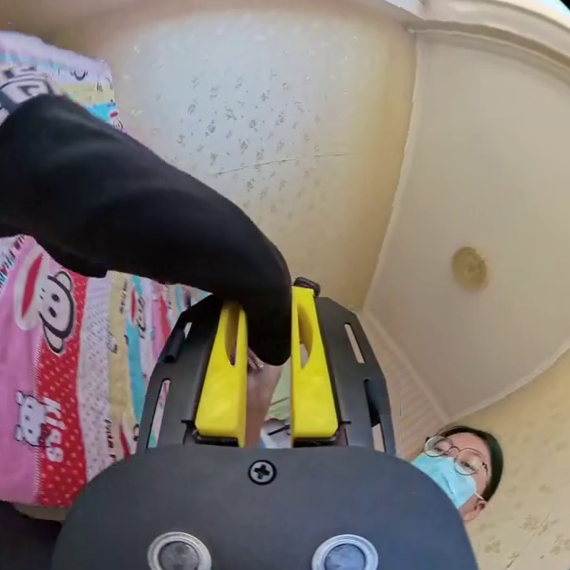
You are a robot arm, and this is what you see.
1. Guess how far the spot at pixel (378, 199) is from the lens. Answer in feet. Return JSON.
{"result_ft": 7.1}
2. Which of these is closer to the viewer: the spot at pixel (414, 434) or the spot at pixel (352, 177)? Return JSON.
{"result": "spot at pixel (352, 177)"}
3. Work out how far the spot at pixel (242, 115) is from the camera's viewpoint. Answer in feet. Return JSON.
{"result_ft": 4.0}
